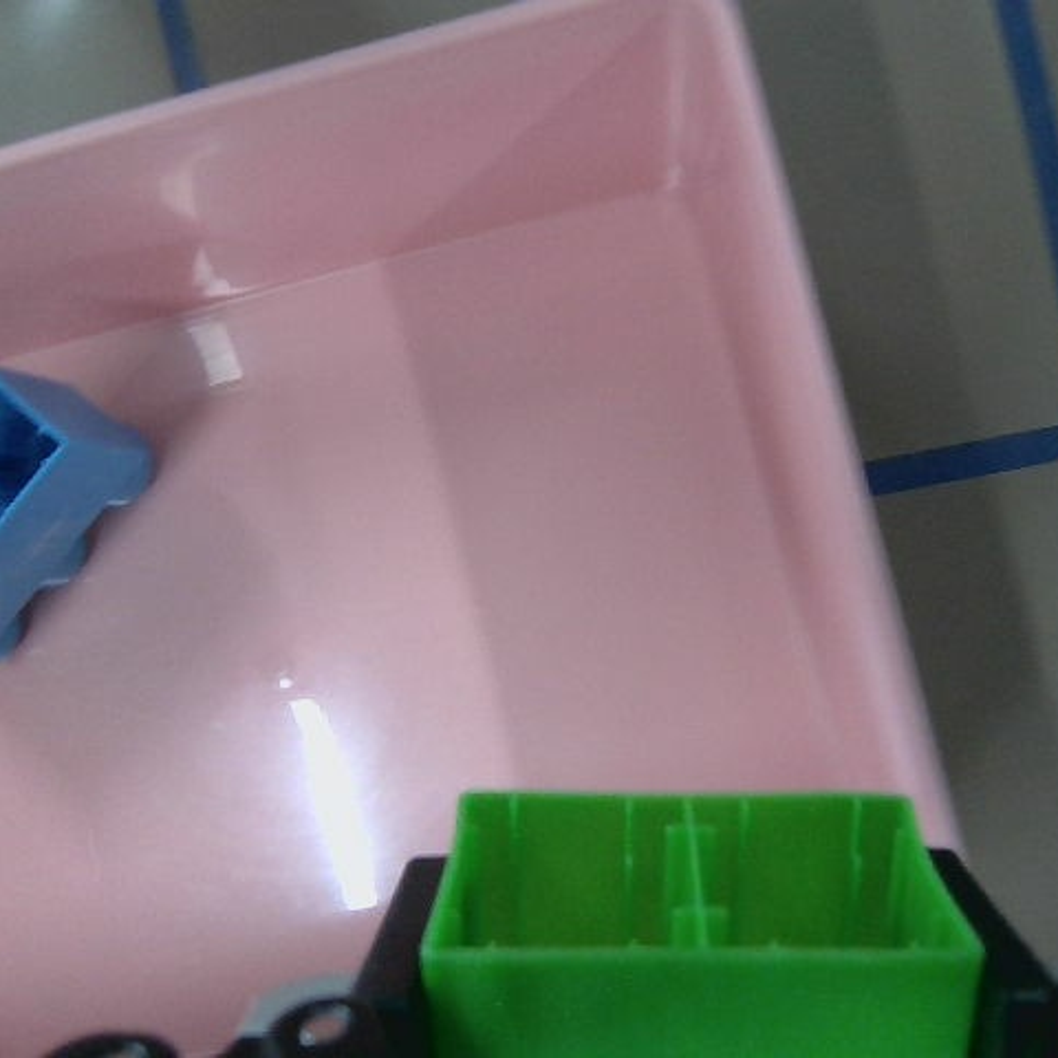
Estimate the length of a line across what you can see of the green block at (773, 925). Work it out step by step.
Physical size ≈ 6.8 cm
Edge pixels: (428, 925), (968, 925)
Apparent size = 968 - 428 = 540 px
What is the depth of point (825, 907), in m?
0.146
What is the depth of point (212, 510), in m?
0.287
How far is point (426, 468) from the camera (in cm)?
28.2
